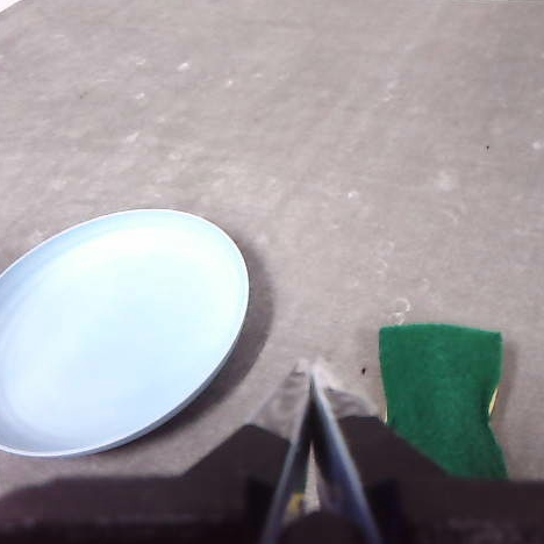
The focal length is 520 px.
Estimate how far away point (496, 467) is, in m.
0.255
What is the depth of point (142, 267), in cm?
38.9
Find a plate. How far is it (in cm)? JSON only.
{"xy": [113, 322], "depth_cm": 36.1}
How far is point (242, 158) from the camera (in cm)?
47.5
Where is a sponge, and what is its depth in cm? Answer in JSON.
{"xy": [438, 369], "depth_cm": 28.0}
